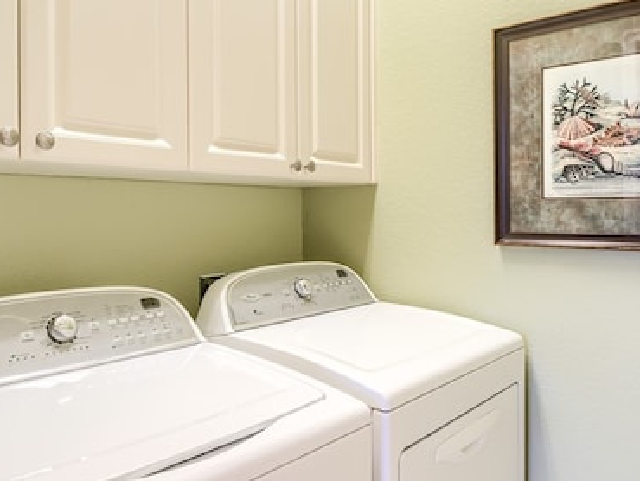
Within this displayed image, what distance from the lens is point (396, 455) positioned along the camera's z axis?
1.04 m

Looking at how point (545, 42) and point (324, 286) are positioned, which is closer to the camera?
point (545, 42)

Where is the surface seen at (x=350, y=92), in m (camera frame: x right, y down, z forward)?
(0.10, -0.49, 1.73)

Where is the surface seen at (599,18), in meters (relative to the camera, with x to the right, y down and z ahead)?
(0.72, -0.57, 1.35)

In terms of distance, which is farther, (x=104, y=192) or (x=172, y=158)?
(x=104, y=192)

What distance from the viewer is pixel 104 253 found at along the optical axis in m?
1.48

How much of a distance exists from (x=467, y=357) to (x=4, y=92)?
1124 millimetres

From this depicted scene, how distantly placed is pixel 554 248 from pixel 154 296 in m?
1.08

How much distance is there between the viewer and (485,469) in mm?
1332

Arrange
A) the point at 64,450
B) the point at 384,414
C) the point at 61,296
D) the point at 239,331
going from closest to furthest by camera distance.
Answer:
the point at 64,450 < the point at 384,414 < the point at 61,296 < the point at 239,331

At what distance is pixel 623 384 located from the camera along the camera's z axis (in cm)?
140

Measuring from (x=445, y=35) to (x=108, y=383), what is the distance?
138 centimetres

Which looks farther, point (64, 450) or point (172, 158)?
point (172, 158)

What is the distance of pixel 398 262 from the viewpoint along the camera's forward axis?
181 cm

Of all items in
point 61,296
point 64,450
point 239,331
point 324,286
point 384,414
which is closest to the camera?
point 64,450

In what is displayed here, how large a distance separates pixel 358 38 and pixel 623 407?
4.41 ft

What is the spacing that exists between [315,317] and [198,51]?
827 mm

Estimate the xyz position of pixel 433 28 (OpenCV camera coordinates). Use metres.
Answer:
(0.36, -0.68, 1.68)

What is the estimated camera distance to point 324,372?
1.12 metres

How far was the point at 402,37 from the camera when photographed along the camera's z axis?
175 cm

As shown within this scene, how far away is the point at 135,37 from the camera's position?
1.14 meters

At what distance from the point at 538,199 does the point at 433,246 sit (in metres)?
0.37

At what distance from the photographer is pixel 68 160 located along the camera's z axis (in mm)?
1052
